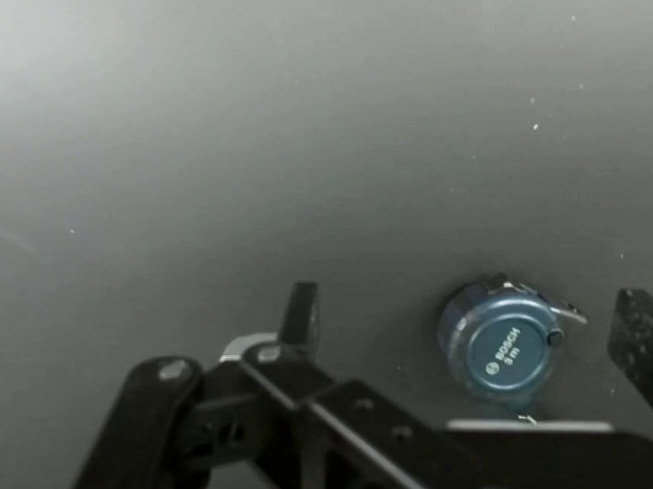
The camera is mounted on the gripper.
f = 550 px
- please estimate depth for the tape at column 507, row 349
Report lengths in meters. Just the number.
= 0.263
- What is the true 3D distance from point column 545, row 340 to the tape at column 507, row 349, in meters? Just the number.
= 0.020
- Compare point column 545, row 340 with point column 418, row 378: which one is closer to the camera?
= point column 545, row 340
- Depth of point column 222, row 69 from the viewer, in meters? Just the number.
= 0.267
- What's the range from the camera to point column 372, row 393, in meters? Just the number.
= 0.096
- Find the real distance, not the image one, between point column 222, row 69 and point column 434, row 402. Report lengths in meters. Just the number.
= 0.210
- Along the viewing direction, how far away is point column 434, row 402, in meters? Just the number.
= 0.307
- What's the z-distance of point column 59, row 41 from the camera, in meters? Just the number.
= 0.267
